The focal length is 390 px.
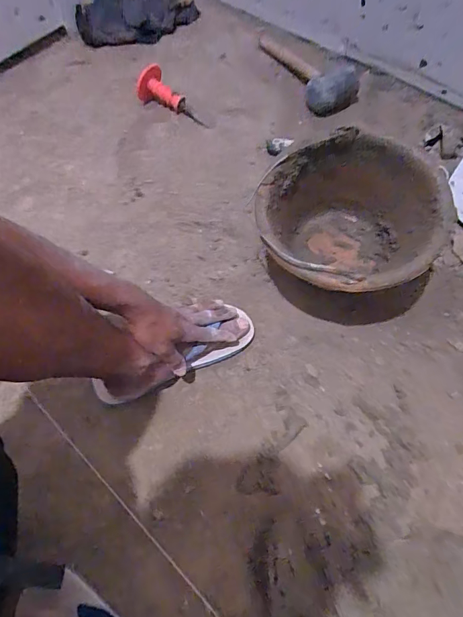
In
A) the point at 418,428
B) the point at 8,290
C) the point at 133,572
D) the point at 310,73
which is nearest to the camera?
the point at 8,290

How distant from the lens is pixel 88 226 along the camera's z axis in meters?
0.743

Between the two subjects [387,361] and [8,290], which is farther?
[387,361]

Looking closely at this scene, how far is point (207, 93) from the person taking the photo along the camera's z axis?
0.851m

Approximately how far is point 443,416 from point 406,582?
21.8 cm

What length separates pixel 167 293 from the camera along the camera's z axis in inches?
26.36

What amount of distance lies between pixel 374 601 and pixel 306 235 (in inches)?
20.63

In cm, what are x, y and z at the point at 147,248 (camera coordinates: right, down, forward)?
(-15.2, -10.8, 70.6)

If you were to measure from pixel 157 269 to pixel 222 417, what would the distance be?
0.277 meters

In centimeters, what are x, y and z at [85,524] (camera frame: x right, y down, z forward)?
(-19.5, 28.8, 52.4)

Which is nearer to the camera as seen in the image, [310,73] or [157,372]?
[157,372]

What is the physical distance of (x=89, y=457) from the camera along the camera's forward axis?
567mm

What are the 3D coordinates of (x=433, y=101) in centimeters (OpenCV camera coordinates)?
(40.0, -41.0, 77.5)

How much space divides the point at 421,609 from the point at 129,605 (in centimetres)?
35.2

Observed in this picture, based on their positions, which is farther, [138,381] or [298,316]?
[298,316]

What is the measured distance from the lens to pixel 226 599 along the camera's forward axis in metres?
0.480

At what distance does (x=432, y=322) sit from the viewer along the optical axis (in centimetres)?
61.6

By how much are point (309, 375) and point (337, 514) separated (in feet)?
0.624

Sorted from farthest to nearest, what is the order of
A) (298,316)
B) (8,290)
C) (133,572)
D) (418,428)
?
(298,316)
(418,428)
(133,572)
(8,290)

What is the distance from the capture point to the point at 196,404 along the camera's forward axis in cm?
59.4

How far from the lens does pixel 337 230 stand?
26.59 inches

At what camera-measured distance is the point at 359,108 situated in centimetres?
78.3

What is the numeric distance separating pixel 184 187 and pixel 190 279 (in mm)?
207
